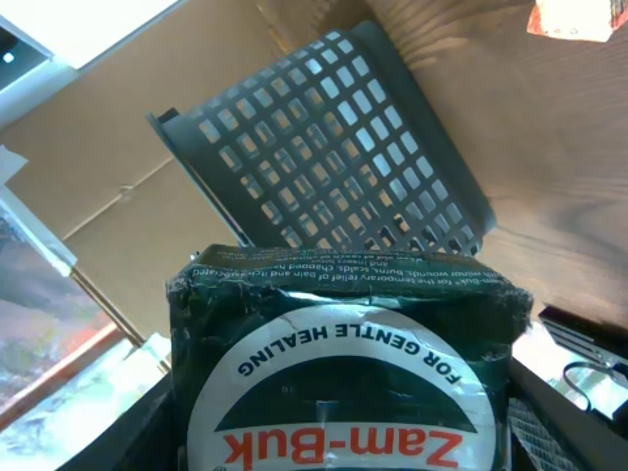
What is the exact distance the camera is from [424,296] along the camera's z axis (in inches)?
2.77

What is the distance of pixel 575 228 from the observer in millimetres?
425

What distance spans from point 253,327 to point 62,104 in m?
0.917

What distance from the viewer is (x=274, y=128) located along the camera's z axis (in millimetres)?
457

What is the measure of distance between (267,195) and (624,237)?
1.133ft

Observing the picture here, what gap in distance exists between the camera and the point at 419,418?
7.2 cm

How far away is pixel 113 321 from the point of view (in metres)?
0.870

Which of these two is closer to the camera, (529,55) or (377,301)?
(377,301)

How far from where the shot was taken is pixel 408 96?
499 mm

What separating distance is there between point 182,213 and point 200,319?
33.05 inches

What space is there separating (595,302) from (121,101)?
0.856 m

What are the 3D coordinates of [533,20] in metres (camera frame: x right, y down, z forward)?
(0.140, -0.138, 0.265)

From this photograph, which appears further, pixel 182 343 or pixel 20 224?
pixel 20 224

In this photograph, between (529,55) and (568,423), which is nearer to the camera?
(568,423)

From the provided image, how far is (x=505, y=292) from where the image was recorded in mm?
71

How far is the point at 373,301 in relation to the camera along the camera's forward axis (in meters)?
0.070

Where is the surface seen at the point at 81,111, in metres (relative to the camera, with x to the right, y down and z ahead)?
(-0.446, -0.238, 0.822)

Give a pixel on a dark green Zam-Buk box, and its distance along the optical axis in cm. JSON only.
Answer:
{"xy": [343, 353], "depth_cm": 7.1}
